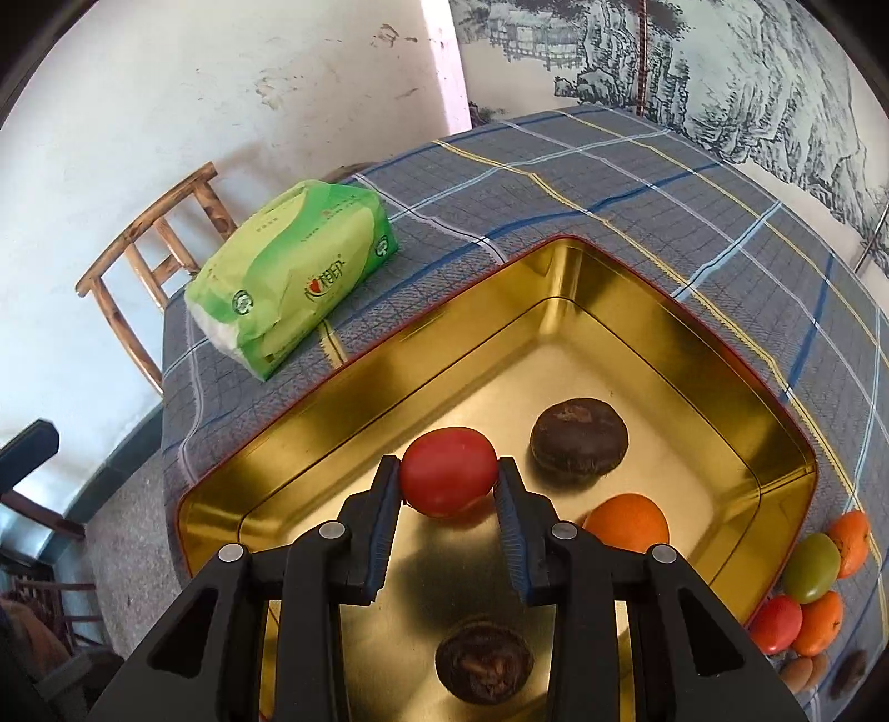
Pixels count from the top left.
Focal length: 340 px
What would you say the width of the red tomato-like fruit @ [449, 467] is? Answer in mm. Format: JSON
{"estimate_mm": 34}
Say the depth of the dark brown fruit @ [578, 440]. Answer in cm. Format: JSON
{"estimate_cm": 12.4}
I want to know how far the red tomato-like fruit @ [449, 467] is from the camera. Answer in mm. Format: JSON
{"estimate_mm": 106}
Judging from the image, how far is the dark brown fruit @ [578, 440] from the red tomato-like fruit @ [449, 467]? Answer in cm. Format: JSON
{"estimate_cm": 5.4}
